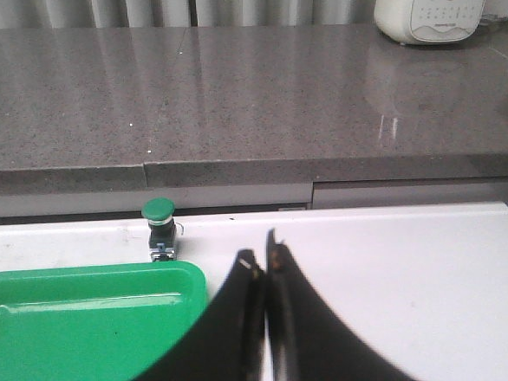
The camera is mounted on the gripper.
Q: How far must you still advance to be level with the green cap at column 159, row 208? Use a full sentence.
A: Ignoring sideways offset, the green cap at column 159, row 208 is ahead of the fingertips along the tool axis by 359 mm.
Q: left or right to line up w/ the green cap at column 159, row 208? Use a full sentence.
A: To grasp the green cap at column 159, row 208, the jaws have to slide left.
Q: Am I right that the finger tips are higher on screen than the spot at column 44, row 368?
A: Yes.
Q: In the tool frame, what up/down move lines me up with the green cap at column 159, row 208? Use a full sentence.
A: The up/down offset of the green cap at column 159, row 208 from the tool axis, in the gripper's frame, is 158 mm down.
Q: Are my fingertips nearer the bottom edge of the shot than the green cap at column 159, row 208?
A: Yes.
